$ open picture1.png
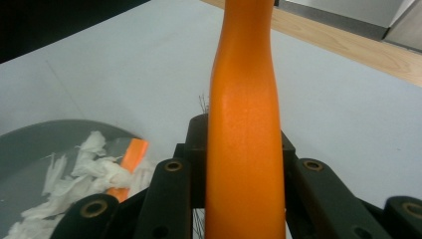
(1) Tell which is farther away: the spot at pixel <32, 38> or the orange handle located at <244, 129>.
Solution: the spot at pixel <32, 38>
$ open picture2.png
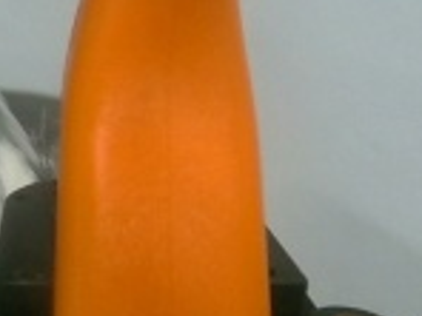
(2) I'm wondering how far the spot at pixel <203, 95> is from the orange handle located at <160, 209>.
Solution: 1.6 cm
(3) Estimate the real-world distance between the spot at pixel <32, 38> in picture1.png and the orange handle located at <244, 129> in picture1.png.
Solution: 46.8 cm
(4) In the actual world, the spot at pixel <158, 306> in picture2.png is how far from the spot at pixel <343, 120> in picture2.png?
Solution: 17.6 cm
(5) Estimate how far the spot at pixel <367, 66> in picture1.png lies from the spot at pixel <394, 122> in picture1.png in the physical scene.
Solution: 9.0 cm
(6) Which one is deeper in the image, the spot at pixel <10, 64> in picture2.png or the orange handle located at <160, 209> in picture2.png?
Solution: the spot at pixel <10, 64> in picture2.png
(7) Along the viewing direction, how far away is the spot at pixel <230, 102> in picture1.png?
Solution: 7.6 cm
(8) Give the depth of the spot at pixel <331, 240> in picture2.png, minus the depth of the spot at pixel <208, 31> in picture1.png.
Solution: -15.2 cm
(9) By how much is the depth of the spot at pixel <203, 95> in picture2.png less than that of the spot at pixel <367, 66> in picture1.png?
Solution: 19.3 cm
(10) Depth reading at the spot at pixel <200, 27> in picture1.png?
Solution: 36.3 cm
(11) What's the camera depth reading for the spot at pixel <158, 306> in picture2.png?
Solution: 6.8 cm
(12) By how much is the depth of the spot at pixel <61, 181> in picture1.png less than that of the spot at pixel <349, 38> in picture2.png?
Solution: 5.6 cm
